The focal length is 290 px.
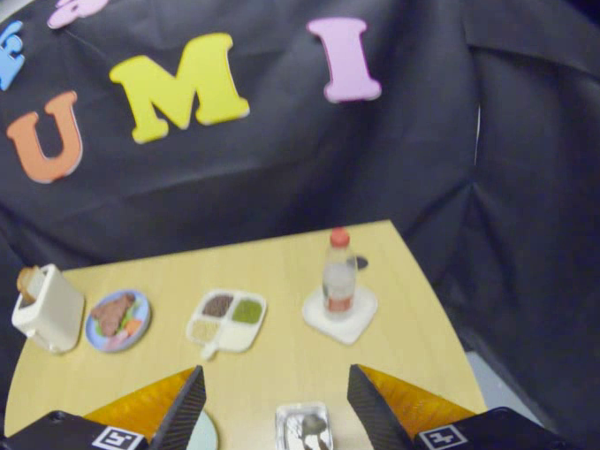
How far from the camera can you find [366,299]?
574mm

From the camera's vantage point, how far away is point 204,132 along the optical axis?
0.69 metres

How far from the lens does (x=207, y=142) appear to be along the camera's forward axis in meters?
0.71

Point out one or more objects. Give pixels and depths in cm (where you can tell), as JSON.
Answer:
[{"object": "small wire cutlery holder", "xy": [293, 432]}, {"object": "wooden table", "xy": [259, 367], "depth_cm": 46.3}, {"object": "white divided tray", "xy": [228, 321], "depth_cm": 55.9}, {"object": "white coaster", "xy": [359, 319], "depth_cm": 53.1}, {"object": "pale round plate", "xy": [205, 446], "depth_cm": 30.3}, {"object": "cream toaster", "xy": [47, 309], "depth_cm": 43.5}]

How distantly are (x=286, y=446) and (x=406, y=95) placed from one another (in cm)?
96.3

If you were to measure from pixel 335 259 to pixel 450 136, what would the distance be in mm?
644

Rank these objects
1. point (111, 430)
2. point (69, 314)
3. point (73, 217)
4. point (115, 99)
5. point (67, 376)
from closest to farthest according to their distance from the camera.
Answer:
point (111, 430) < point (67, 376) < point (69, 314) < point (115, 99) < point (73, 217)

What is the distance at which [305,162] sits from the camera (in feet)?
2.58

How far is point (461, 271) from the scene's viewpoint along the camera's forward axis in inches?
38.62

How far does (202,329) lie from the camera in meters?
0.54

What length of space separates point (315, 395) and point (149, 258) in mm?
693

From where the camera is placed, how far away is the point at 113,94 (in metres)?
0.56

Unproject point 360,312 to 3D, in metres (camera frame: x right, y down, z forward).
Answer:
(0.126, 0.202, 0.545)

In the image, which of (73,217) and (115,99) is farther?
(73,217)

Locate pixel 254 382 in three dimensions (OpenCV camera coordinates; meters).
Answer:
(-0.080, 0.324, 0.434)

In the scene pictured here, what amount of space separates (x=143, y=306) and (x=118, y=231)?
34.7cm

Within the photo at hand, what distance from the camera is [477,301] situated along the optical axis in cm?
90.0

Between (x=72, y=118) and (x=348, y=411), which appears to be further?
(x=72, y=118)
